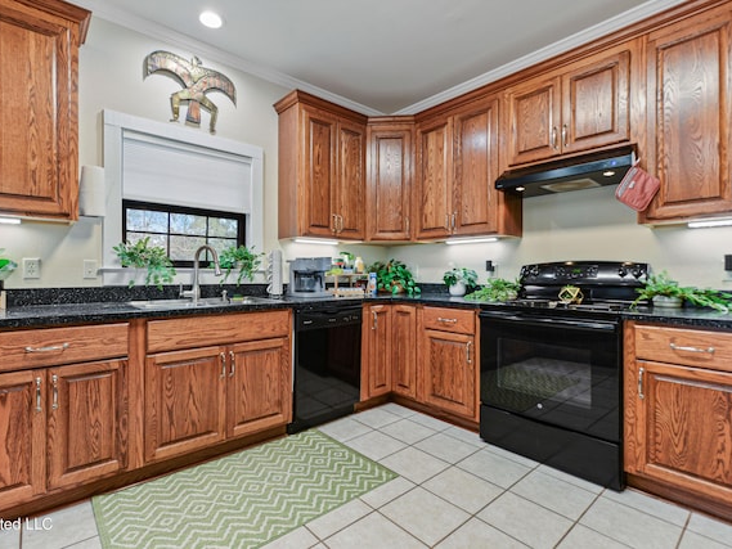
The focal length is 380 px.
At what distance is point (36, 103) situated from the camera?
188 cm

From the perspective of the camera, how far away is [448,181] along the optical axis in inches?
129

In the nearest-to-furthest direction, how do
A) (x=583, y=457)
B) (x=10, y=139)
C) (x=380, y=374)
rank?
(x=10, y=139) → (x=583, y=457) → (x=380, y=374)

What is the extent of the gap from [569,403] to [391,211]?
207cm

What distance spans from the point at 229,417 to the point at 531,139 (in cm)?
274

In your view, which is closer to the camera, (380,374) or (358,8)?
(358,8)

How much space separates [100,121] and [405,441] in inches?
111

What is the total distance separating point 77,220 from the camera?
2.11 metres

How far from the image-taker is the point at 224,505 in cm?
182

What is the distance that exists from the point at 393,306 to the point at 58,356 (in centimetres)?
222

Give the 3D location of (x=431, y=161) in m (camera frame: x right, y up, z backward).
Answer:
(0.57, 0.99, -3.39)

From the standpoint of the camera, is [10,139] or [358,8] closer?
[10,139]

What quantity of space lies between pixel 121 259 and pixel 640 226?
3.35 metres

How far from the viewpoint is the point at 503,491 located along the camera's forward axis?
6.58ft

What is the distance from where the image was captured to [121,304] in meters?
2.31

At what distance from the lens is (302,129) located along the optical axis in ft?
10.1

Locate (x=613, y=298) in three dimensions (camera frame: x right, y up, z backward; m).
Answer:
(1.62, -0.16, -2.60)

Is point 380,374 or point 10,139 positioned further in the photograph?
point 380,374

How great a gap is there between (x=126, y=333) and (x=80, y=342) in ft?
0.64

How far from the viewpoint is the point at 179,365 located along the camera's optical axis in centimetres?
209

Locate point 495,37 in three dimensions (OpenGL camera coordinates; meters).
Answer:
(0.91, 1.66, -2.74)

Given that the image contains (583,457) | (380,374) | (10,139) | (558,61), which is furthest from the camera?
(380,374)

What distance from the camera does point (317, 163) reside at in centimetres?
317
